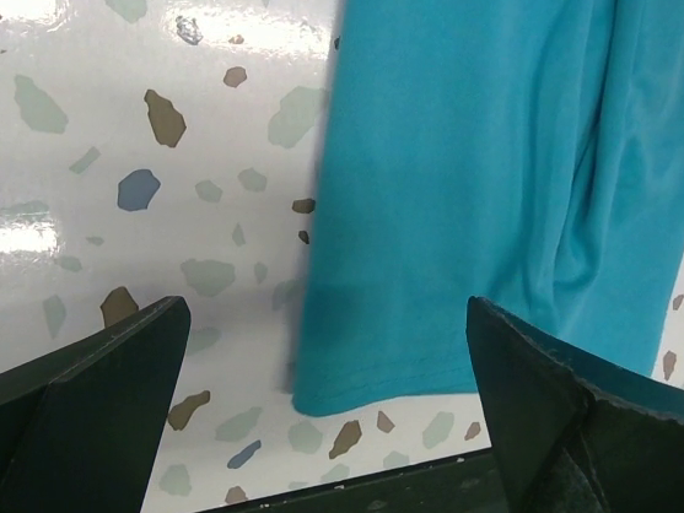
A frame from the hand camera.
Question: side-to-side offset of the hemmed teal cloth near (533, 80) from fingertips
[A] 3.5 in left
[B] 3.5 in right
Answer: [B] 3.5 in right

Question: How far must the jaws travel forward to reach the level of the hemmed teal cloth near (533, 80)?
[A] 7.4 in
[B] 4.3 in
Answer: [B] 4.3 in

